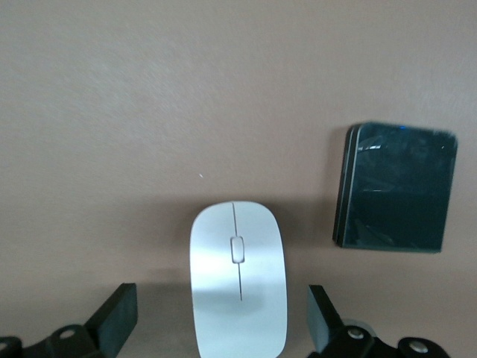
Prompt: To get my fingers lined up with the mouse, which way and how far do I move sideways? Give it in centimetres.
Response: 0.8 to the right

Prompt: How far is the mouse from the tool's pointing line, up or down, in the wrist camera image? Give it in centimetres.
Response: 1.9 up

